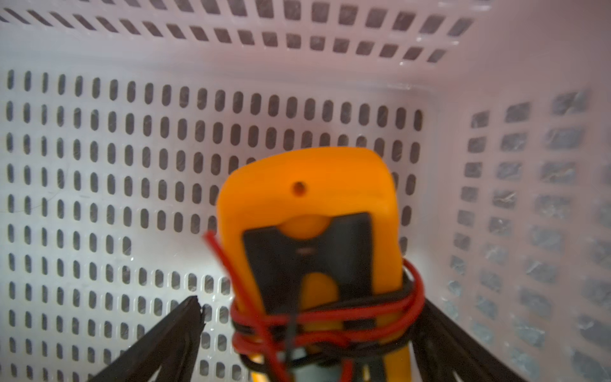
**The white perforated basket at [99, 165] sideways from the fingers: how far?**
left 12.7 cm

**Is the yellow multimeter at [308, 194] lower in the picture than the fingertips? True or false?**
false

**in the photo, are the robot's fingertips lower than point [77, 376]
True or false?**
false

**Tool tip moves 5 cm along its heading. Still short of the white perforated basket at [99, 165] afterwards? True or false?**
true

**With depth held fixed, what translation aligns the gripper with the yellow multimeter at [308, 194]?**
right 0.1 cm, up 5.5 cm

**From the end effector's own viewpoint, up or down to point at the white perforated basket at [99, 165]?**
up

